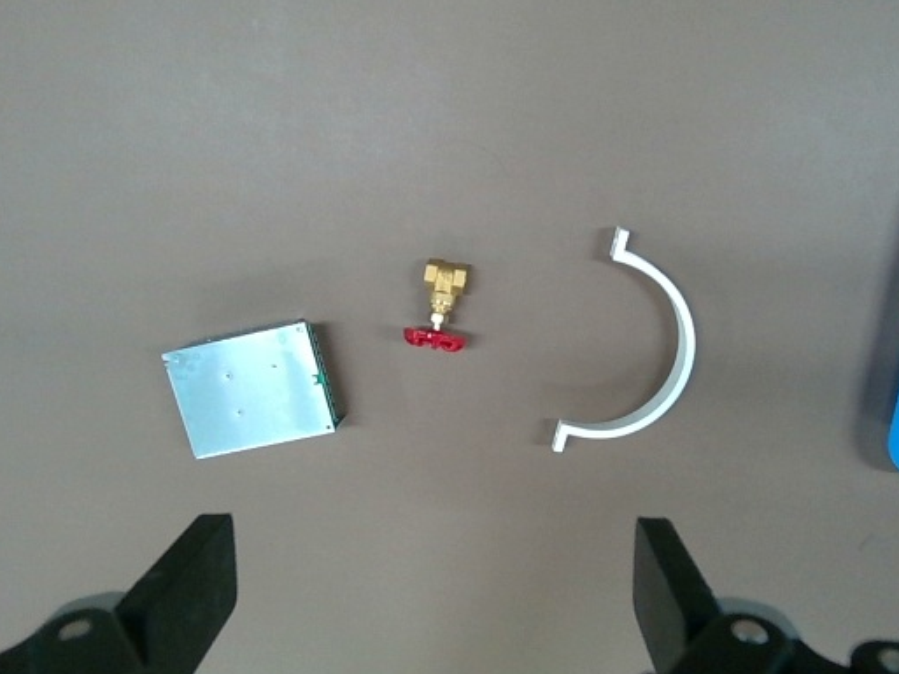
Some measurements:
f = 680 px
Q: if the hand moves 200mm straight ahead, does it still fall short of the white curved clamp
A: yep
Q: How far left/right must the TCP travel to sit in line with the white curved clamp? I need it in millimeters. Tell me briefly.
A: Just about 165mm to the right.
